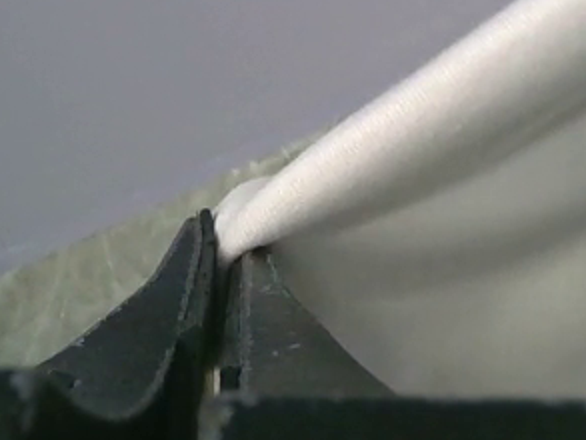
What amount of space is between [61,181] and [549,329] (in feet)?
0.773

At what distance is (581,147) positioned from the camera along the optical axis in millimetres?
193

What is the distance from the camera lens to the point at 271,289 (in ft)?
0.360

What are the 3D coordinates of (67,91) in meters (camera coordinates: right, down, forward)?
(-0.093, -0.053, 0.316)

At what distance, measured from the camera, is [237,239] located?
0.430ft

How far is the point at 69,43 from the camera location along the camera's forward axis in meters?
0.297

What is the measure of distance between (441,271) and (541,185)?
0.107 feet

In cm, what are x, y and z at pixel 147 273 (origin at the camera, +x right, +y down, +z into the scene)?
(-6.7, 2.4, 35.8)

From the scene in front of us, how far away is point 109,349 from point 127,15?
226mm

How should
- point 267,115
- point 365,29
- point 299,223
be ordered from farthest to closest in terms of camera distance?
point 267,115 > point 365,29 > point 299,223

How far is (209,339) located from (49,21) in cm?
22.6

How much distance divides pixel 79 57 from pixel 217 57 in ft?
0.181

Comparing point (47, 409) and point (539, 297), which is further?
point (539, 297)

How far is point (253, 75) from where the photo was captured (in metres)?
0.326

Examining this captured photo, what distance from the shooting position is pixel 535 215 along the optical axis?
198mm

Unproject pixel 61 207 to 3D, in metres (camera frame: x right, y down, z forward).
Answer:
(-0.112, -0.007, 0.376)

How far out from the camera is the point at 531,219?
0.650ft

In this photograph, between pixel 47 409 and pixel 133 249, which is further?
pixel 133 249

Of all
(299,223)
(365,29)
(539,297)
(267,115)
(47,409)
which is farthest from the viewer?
(267,115)

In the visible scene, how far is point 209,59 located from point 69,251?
13.2 cm

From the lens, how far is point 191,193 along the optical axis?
370 millimetres

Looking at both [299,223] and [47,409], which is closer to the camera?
[47,409]

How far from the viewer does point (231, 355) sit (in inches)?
3.49
